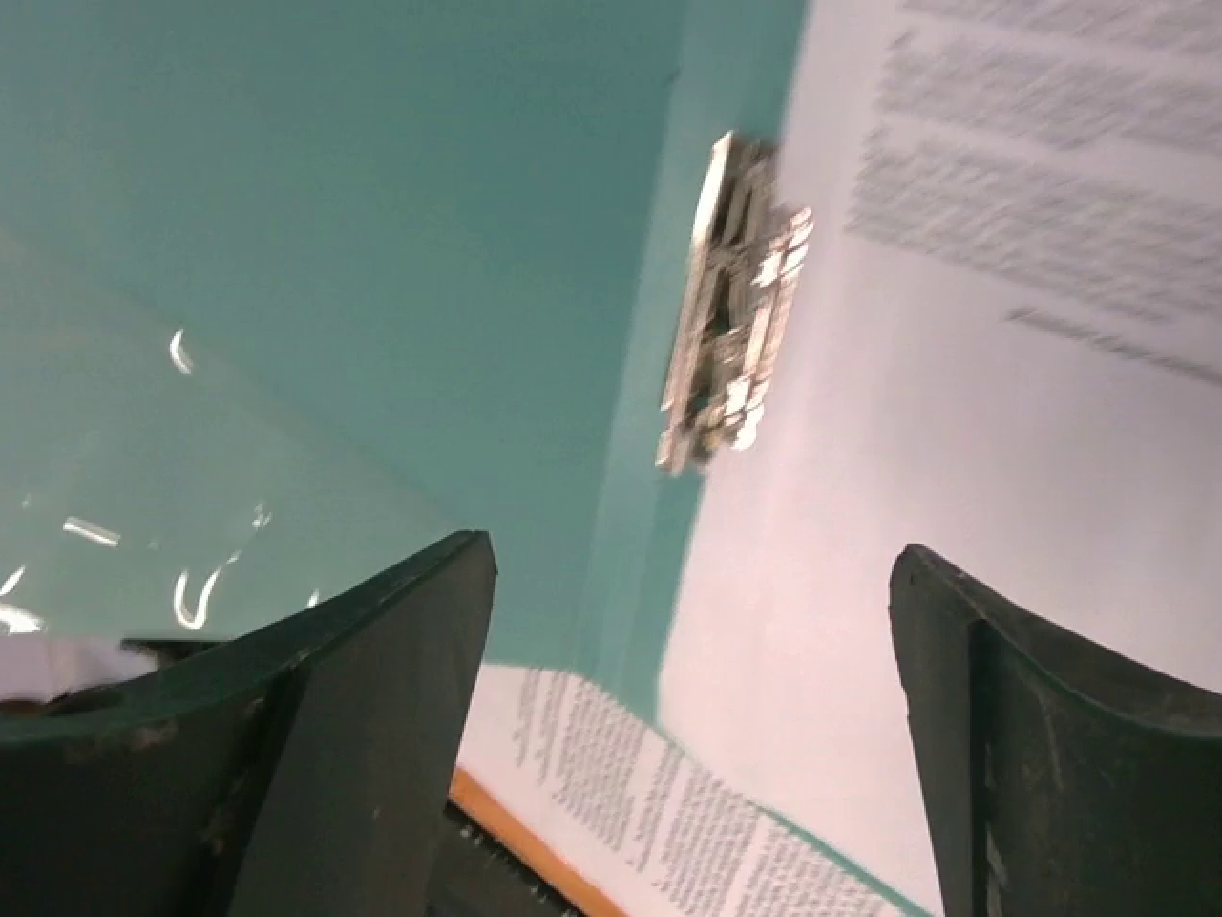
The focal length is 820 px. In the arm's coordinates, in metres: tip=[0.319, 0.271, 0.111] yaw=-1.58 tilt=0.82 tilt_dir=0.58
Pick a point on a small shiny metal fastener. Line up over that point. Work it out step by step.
Small shiny metal fastener: at (747, 247)
Where the gripper would land: (869, 457)
Gap right in the image ≈ -0.037 m
Gap up in the image ≈ 0.056 m
Image right, in the arm's axes = (cos(yaw), sin(yaw)) = (cos(-1.58), sin(-1.58)) = (-0.009, -1.000)
Image up, in the arm's axes = (-sin(yaw), cos(yaw)) = (1.000, -0.009)
Move = gap right × image right + gap up × image up = -0.037 × (-0.009, -1.000) + 0.056 × (1.000, -0.009) = (0.056, 0.036) m
New position = tip + move = (0.319, 0.271) + (0.056, 0.036) = (0.375, 0.307) m
Distance to move = √(0.056² + 0.036²) = 0.067 m
Lined up before the move (within 0.02 m)? 0.067 ≥ 0.02, so no
